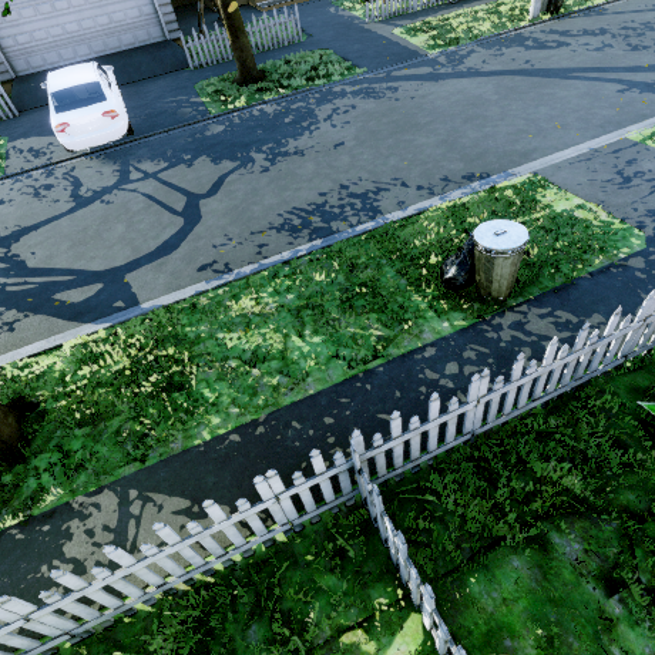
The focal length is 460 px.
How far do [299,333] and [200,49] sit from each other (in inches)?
518

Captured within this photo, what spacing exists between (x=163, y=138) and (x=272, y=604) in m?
11.4

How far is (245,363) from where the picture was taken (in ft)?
19.8

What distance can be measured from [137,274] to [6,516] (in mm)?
4206

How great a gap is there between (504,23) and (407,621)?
17.0 m

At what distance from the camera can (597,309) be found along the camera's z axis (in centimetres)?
576

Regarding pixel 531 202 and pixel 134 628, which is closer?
pixel 134 628

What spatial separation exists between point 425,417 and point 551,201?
4898 mm

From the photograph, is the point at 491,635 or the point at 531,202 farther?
the point at 531,202

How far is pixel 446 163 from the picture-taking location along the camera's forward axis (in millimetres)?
9080

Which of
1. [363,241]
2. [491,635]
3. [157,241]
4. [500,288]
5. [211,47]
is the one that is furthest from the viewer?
[211,47]

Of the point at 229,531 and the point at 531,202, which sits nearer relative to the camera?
the point at 229,531

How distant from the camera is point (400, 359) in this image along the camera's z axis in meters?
5.68

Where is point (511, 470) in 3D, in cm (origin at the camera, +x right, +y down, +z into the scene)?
(185, 143, 449)

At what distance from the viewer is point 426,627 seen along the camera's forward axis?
143 inches

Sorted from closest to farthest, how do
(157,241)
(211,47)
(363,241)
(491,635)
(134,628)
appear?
1. (491,635)
2. (134,628)
3. (363,241)
4. (157,241)
5. (211,47)

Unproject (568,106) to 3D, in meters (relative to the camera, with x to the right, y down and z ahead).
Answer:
(5.44, -4.99, 10.05)

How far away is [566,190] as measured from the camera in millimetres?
7789

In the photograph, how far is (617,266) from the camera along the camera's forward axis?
6.23m

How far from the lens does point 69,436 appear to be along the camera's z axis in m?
5.68

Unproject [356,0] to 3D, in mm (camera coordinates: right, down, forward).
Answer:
(1200, -13166, 18264)

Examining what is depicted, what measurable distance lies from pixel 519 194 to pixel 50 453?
26.3 feet

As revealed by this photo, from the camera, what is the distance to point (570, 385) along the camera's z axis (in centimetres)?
480
